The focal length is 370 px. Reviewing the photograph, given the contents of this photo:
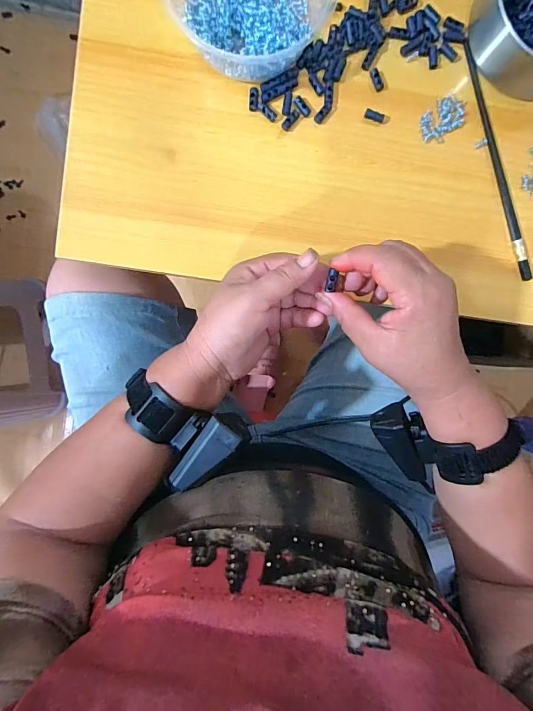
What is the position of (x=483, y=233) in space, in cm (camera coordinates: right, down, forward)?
(21.2, -11.9, 35.8)

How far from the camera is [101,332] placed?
14.64 inches

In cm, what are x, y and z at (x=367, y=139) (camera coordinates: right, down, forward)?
(9.5, -20.4, 34.7)

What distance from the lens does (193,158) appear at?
345 mm

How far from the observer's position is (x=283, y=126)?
34.1 centimetres

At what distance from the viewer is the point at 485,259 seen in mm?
361

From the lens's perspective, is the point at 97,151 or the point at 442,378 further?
the point at 97,151

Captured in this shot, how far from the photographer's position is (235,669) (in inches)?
6.96

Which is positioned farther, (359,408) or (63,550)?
(359,408)

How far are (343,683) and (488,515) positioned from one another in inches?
6.38

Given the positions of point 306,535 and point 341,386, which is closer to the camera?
point 306,535

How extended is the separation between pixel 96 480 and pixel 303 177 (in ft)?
1.02

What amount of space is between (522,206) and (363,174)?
6.21 inches

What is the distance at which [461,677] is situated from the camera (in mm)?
188

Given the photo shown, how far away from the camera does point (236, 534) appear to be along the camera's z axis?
25.6 centimetres

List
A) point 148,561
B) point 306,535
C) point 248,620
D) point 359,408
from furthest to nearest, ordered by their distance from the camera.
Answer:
1. point 359,408
2. point 306,535
3. point 148,561
4. point 248,620

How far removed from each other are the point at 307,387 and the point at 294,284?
0.799 ft

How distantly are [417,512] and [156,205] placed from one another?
0.43 metres

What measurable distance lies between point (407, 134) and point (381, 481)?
35.3 centimetres

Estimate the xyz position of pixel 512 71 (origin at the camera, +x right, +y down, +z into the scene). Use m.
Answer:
(0.227, -0.262, 0.340)

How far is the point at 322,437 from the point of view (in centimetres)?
42.3

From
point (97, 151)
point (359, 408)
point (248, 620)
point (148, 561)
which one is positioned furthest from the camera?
point (359, 408)

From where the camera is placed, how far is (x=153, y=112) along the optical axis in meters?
0.34
